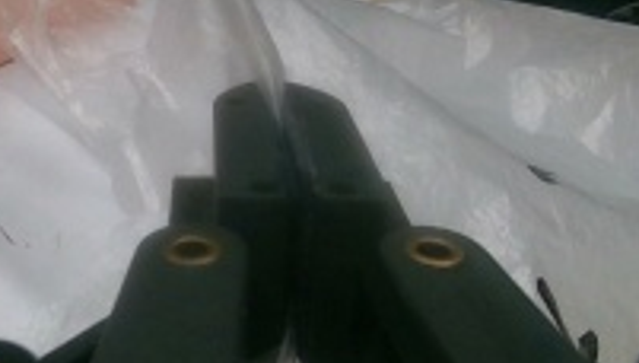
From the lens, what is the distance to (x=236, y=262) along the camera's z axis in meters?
0.070

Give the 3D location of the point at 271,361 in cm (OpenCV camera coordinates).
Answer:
(-0.6, 2.1, 8.4)

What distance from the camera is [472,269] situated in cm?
7.2

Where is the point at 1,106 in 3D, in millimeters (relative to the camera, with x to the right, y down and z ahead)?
(-160, -37, 328)

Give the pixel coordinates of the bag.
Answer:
(214, 11)

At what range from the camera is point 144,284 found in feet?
0.215

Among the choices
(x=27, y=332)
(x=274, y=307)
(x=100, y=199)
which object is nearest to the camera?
(x=274, y=307)

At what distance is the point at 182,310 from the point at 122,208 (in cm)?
22.7

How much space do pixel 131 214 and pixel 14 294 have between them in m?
0.055

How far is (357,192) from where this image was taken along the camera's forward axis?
0.081m

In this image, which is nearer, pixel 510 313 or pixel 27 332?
pixel 510 313

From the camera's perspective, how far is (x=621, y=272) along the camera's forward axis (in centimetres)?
26.3

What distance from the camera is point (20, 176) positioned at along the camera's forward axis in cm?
29.0

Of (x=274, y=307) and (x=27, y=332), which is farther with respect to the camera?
(x=27, y=332)

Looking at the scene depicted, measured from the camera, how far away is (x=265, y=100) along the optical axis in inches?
4.29

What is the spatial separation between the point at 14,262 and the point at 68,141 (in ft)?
0.252

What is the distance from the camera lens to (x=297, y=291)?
0.084 m
